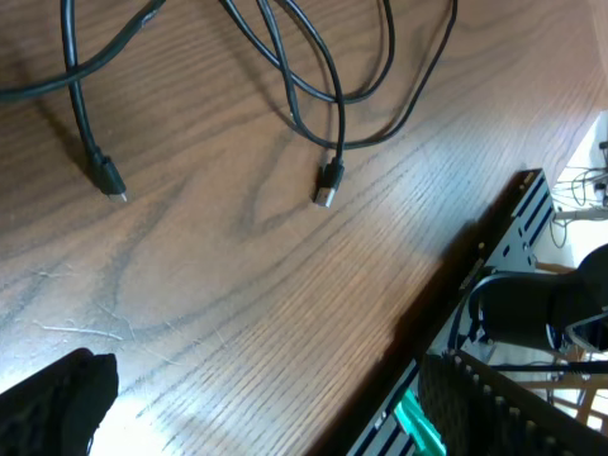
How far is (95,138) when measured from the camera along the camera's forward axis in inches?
7.56

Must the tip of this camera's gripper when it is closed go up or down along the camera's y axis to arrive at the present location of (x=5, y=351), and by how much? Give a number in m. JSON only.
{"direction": "down", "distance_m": 0.020}

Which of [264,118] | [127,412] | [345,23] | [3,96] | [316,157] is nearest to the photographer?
[3,96]

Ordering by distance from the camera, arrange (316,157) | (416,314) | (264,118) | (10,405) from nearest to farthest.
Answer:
(10,405), (264,118), (316,157), (416,314)

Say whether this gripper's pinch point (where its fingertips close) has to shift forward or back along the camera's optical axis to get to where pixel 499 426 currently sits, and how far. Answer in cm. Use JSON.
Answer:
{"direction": "back", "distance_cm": 2.0}

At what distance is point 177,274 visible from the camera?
0.220 meters

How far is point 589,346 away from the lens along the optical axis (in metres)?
0.307

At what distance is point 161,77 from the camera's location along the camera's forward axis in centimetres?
21.5

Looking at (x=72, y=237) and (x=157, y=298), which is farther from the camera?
(x=157, y=298)

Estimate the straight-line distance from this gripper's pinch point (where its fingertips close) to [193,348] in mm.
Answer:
144

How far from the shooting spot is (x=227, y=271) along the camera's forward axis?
0.240 m

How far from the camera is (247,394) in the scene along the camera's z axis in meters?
0.248

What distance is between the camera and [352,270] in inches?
12.21

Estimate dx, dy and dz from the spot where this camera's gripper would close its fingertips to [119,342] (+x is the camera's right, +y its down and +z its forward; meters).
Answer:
(-0.083, 0.023, 0.103)

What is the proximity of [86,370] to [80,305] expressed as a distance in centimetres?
11.9

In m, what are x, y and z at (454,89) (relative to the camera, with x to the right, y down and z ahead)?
(0.143, -0.134, 0.408)

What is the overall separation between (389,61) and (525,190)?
0.774ft

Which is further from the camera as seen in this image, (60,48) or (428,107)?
(428,107)

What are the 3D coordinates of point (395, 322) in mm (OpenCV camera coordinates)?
(74, 77, 343)

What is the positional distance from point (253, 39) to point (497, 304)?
0.905ft

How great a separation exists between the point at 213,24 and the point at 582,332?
32.8 centimetres

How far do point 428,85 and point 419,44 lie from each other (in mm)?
36

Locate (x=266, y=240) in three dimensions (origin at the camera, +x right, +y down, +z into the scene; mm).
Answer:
(-24, 8, 259)

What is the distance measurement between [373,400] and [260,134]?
0.677 ft

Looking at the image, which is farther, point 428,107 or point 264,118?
point 428,107

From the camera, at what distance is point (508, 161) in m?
0.482

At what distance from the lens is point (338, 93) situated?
0.292 meters
